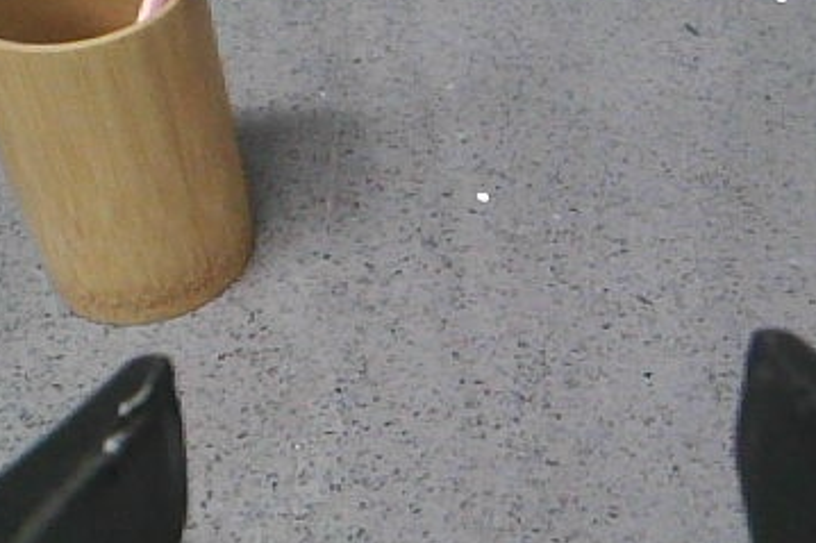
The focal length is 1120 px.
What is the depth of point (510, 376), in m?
0.39
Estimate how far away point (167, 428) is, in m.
0.10
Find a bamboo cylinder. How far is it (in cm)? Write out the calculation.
Location: (107, 112)
Opposite edges: (1, 154), (222, 70)
Span in pixels = √((222 - 1)² + (154 - 70)²) = 236 px
True span ≈ 7.4 cm
Distance from the camera = focal length × true span / span in pixels = 1120 × 7.4 / 236 = 35.1 cm
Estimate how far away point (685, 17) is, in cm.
55.3
